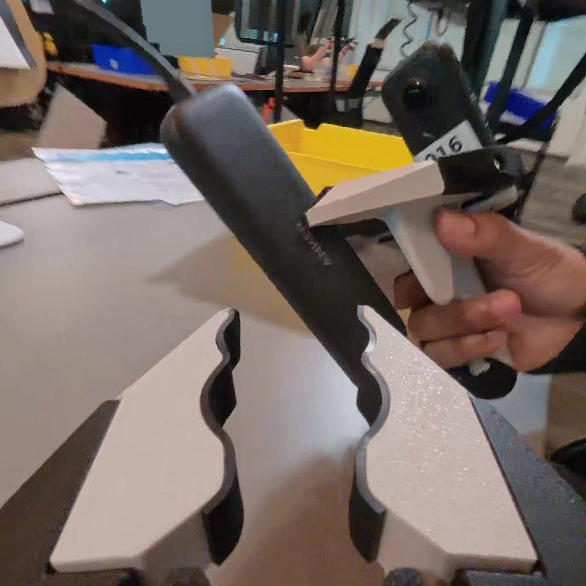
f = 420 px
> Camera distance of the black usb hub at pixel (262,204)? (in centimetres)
Looks like 15.4 centimetres.
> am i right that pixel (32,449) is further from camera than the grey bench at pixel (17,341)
No.
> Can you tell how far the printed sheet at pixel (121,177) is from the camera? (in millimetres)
664 millimetres, roughly.
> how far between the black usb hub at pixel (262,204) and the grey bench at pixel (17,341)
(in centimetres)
Somewhere around 23.3 centimetres.
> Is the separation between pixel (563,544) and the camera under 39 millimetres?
No.
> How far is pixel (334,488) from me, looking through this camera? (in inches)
Approximately 8.1 inches.
